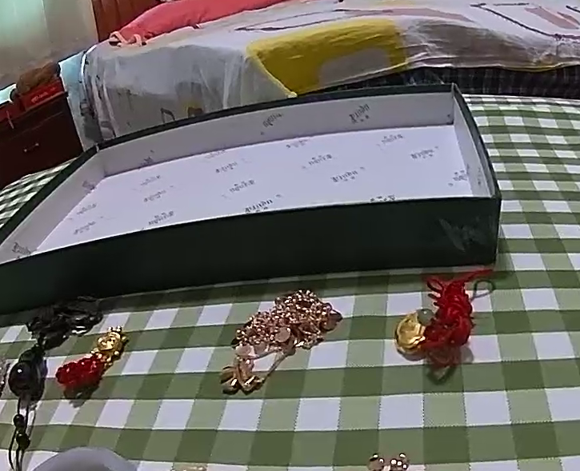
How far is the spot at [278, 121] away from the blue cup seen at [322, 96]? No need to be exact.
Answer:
I can't see the blue cup here.
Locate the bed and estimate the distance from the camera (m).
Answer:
[396, 33], 0.64 metres
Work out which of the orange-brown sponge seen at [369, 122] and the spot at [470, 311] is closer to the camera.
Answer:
I can't tell, because I don't see any orange-brown sponge.
